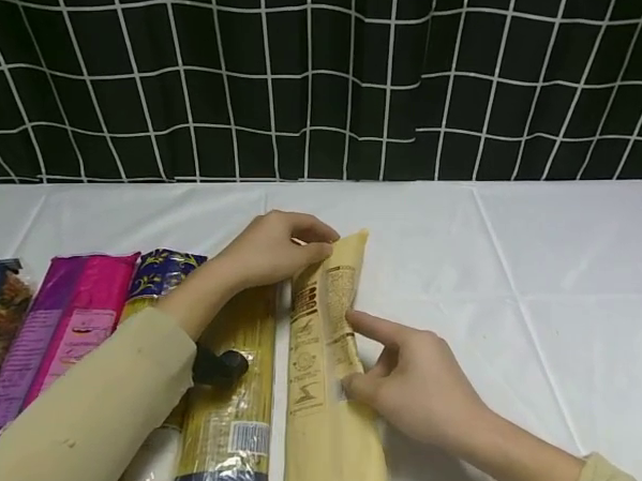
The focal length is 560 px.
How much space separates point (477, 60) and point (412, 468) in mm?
486

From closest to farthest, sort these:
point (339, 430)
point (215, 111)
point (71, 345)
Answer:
point (339, 430) < point (71, 345) < point (215, 111)

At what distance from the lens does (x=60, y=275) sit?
1.951 ft

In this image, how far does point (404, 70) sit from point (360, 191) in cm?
18.8

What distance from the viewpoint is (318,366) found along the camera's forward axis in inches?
19.65

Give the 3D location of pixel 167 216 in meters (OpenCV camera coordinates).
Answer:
(-0.189, -0.034, 0.698)

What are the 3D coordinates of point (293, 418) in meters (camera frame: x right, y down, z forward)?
(-0.022, 0.163, 0.481)

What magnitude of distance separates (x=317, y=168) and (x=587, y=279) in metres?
0.36

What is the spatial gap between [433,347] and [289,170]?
39.0 centimetres

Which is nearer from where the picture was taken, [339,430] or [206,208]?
[339,430]

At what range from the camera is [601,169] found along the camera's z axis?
0.74 m

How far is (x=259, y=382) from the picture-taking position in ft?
1.66

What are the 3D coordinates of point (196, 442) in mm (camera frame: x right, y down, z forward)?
(-98, 175, 460)

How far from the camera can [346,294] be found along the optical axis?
0.53m

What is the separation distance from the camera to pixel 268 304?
0.57 meters

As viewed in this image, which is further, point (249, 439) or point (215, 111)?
point (215, 111)

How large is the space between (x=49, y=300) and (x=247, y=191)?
27.6 cm

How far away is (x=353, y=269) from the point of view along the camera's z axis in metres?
0.56

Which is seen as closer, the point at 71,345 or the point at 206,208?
the point at 71,345

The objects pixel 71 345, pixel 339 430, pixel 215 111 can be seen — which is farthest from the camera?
pixel 215 111

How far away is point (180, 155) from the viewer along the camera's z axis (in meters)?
0.73

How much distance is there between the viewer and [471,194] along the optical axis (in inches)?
28.66

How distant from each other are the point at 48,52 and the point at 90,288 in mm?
289
